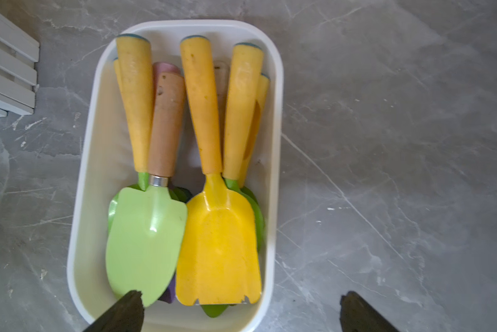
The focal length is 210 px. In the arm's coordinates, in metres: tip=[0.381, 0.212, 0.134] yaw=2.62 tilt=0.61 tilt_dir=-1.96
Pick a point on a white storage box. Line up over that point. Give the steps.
White storage box: at (275, 124)
Spot straight below the gripper: (245, 262)
Offset right in the picture ≈ 0.025 m
Offset up in the picture ≈ 0.104 m
Picture right, in the arm's axes = (cos(yaw), sin(yaw)) = (cos(2.62), sin(2.62)) = (-0.867, 0.498)
Picture up, in the arm's axes = (-sin(yaw), cos(yaw)) = (-0.498, -0.867)
Move = offset right × picture right + offset up × picture up = 0.025 × (-0.867, 0.498) + 0.104 × (-0.498, -0.867) = (-0.073, -0.078) m
Goal = tip + move = (0.381, 0.212) + (-0.073, -0.078) = (0.308, 0.134) m
Distance to move = √((-0.073)² + (-0.078)²) = 0.107 m
Lined up before moving (within 0.02 m)? 0.107 ≥ 0.02, so no
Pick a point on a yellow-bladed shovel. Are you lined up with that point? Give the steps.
Yellow-bladed shovel: at (218, 240)
Spot straight below the gripper: (245, 262)
Offset right in the picture ≈ -0.023 m
Offset up in the picture ≈ 0.016 m
Picture right, in the arm's axes = (cos(yaw), sin(yaw)) = (cos(2.62), sin(2.62)) = (-0.867, 0.498)
Picture up, in the arm's axes = (-sin(yaw), cos(yaw)) = (-0.498, -0.867)
Move = offset right × picture right + offset up × picture up = -0.023 × (-0.867, 0.498) + 0.016 × (-0.498, -0.867) = (0.012, -0.025) m
Goal = tip + move = (0.381, 0.212) + (0.012, -0.025) = (0.393, 0.187) m
Distance to move = √(0.012² + (-0.025)²) = 0.028 m
Lined up (within 0.02 m)? 0.028 ≥ 0.02, so no
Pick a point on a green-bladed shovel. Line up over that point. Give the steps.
Green-bladed shovel: at (146, 240)
Spot straight below the gripper: (245, 262)
Offset right in the picture ≈ -0.090 m
Offset up in the picture ≈ 0.014 m
Picture right, in the arm's axes = (cos(yaw), sin(yaw)) = (cos(2.62), sin(2.62)) = (-0.867, 0.498)
Picture up, in the arm's axes = (-sin(yaw), cos(yaw)) = (-0.498, -0.867)
Move = offset right × picture right + offset up × picture up = -0.090 × (-0.867, 0.498) + 0.014 × (-0.498, -0.867) = (0.071, -0.057) m
Goal = tip + move = (0.381, 0.212) + (0.071, -0.057) = (0.452, 0.155) m
Distance to move = √(0.071² + (-0.057)²) = 0.091 m
Lined up before moving (within 0.02 m)? 0.091 ≥ 0.02, so no
